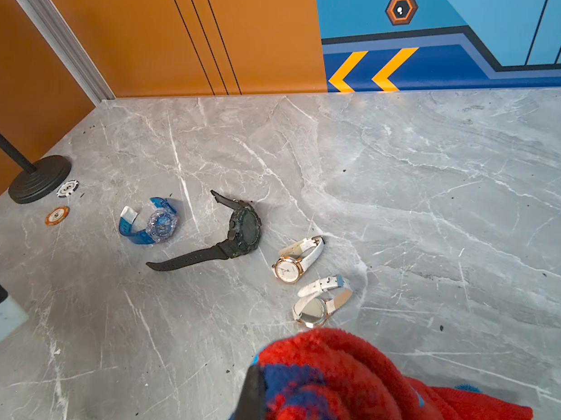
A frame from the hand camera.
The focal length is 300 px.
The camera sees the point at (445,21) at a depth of 18 inches.
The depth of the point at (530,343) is 10 inches.
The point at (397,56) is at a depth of 20 inches.
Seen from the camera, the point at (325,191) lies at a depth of 17 inches.
